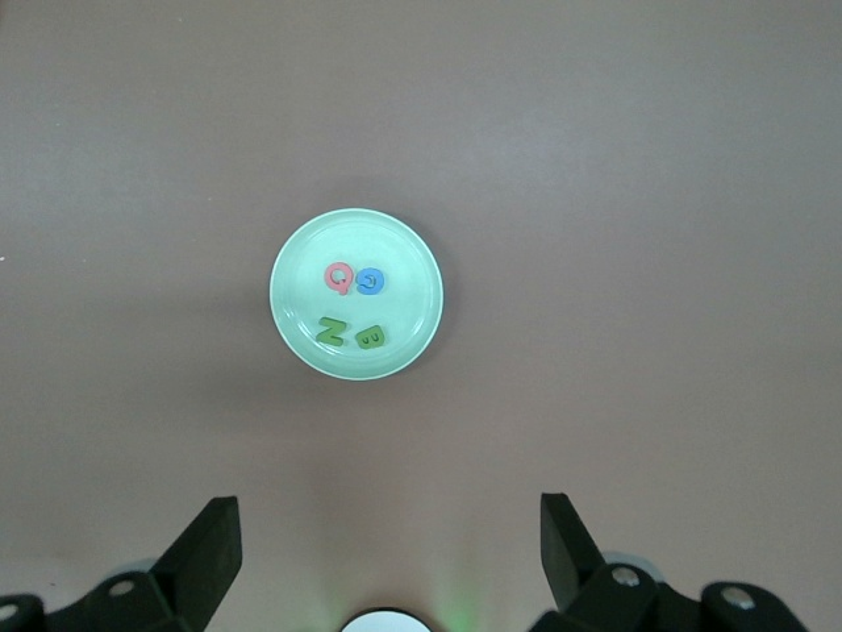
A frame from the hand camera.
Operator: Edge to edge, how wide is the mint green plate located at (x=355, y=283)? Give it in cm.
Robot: about 19.7 centimeters
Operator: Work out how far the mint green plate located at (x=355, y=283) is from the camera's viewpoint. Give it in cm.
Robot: about 60.0 centimeters
